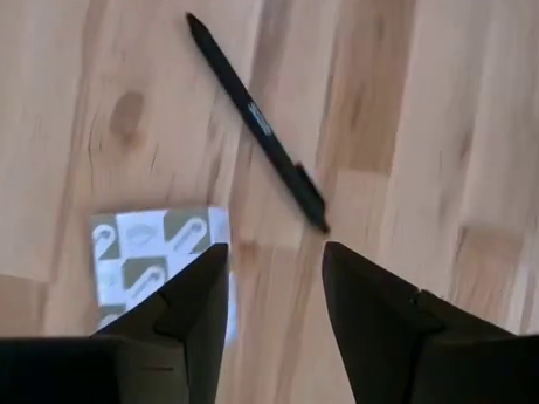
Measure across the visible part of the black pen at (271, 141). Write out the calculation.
Real size ≈ 14.5 cm
Edges: (189, 13), (329, 231)
Size in pixels = √((329 - 189)² + (231 - 13)²) = 259 px
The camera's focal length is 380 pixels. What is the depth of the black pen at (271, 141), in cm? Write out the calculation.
Distance from the camera = focal length · real size / size in pixels = 380 · 14.5 / 259 = 21.3 cm
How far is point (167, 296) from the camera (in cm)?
7.1
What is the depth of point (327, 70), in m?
0.216
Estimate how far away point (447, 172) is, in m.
0.216
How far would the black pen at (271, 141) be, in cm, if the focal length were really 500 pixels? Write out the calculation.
Distance from the camera = focal length · real size / size in pixels = 500 · 14.5 / 259 = 28.0 cm
